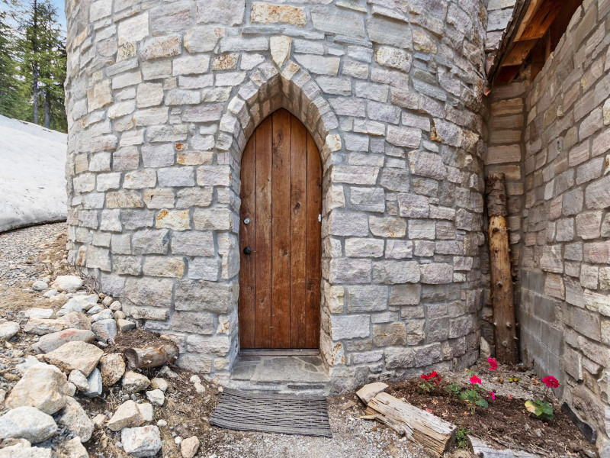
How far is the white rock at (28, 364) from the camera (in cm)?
186.5
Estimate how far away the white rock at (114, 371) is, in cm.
209.6
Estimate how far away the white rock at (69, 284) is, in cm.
285.9
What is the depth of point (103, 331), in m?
2.42
